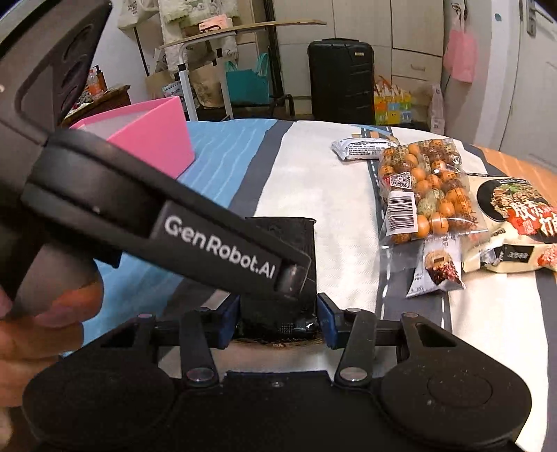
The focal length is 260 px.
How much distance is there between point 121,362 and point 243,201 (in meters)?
0.241

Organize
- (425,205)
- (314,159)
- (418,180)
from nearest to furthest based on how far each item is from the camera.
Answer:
(425,205)
(418,180)
(314,159)

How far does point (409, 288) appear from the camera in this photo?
175mm

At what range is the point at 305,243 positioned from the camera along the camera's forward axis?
0.191 m

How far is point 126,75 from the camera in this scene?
51.12 inches

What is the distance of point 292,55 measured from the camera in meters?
1.307

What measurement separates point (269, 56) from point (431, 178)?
1606 mm

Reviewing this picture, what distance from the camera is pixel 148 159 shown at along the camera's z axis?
0.928 feet

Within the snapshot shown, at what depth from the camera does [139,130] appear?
0.253 meters

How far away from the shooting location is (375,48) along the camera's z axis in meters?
1.170

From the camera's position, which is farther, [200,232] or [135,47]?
[135,47]

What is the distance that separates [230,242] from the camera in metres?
0.070

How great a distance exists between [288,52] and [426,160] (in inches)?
59.98

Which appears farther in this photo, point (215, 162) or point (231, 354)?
point (215, 162)

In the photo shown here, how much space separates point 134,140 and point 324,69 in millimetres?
1306

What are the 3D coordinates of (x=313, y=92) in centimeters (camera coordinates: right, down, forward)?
(21.8, -85.5, 130.7)

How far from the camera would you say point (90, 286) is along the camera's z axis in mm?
83

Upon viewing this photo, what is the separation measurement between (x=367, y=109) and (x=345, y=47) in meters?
0.393

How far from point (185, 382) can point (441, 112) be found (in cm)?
177.0

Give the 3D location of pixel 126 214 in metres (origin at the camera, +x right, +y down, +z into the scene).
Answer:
(-0.035, -0.006, 0.053)

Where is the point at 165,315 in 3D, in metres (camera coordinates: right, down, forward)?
(-0.088, 0.059, 0.189)

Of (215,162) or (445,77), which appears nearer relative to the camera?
(215,162)

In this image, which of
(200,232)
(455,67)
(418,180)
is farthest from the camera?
(455,67)
